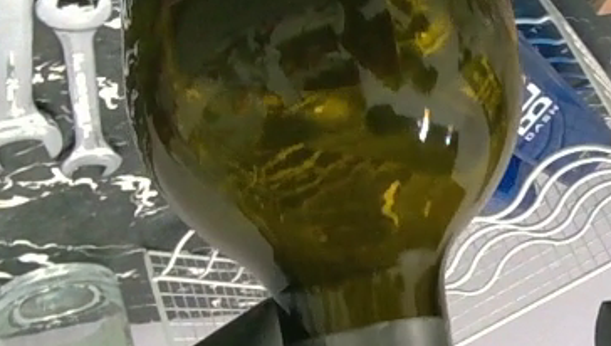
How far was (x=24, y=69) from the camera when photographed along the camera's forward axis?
380 mm

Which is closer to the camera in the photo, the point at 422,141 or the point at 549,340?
the point at 422,141

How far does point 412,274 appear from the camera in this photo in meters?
0.107

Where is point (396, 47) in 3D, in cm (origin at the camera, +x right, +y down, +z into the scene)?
(1.3, -1.8, 10.3)

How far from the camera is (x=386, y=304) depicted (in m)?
0.105

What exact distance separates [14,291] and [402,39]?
542 millimetres

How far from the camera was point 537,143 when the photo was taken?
484 mm

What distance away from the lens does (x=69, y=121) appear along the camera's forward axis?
17.18 inches

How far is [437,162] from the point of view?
105mm

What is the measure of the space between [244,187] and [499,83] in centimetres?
4.2

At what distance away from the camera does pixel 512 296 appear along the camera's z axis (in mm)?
607

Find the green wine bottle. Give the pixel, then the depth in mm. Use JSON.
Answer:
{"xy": [314, 91], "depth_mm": 103}

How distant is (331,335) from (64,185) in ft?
1.378

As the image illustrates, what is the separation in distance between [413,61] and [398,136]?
11 mm

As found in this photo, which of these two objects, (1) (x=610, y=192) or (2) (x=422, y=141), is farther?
(1) (x=610, y=192)

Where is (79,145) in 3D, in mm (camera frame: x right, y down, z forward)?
(-129, -16, 457)

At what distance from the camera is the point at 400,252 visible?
0.106 m

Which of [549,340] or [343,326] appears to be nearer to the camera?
[343,326]
